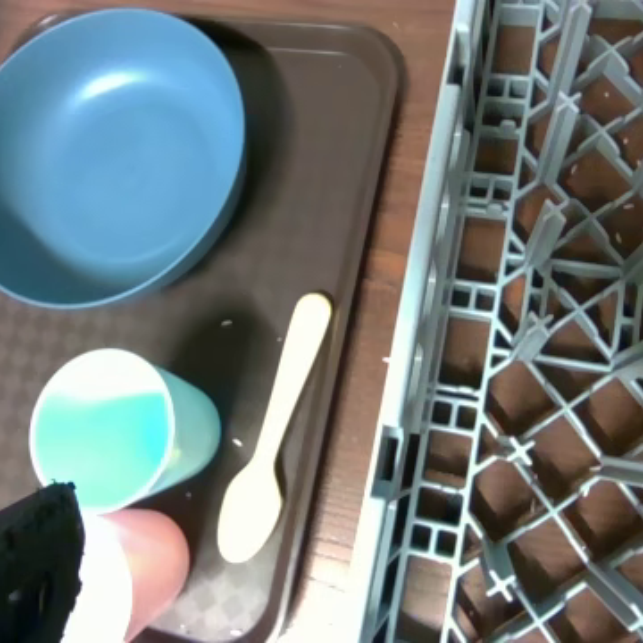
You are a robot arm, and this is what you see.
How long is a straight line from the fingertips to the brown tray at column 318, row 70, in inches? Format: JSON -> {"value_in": 14.4}
